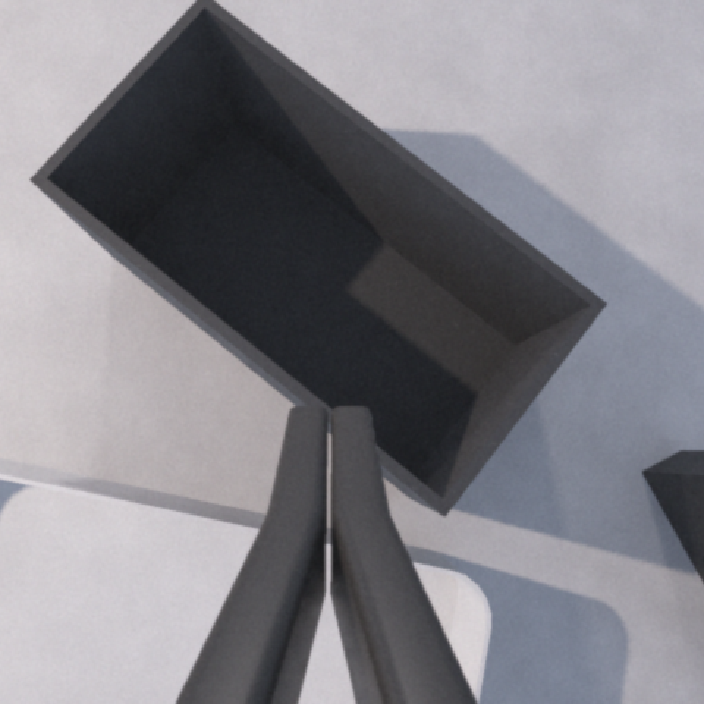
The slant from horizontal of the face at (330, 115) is 89 degrees.
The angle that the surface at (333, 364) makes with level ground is 0 degrees.
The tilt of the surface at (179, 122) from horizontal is 90 degrees.
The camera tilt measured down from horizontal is 81 degrees.
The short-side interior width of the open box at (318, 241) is 3.0 inches.
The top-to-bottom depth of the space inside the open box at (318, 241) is 3.3 inches.
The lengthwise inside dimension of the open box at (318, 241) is 6.3 inches.
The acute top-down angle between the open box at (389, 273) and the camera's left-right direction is 39 degrees.
